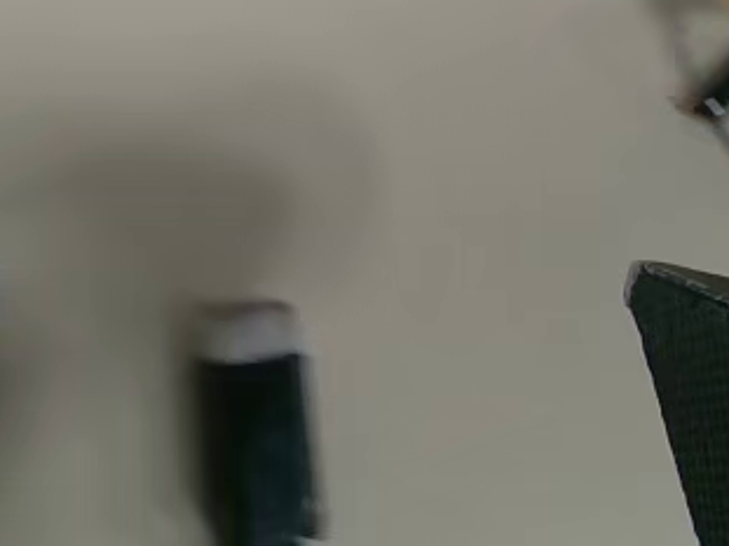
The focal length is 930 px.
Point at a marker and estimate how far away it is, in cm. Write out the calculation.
Pixel: (254, 385)
Endpoints: (223, 543), (319, 533)
Size in the image = √((319 - 223)² + (543 - 533)²) = 97 px
Real size ≈ 1.3 cm
Depth = focal length × real size / size in the image = 930 × 1.3 / 97 = 12.5 cm
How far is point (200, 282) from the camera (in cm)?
12.3
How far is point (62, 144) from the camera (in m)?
0.118
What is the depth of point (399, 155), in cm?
13.6
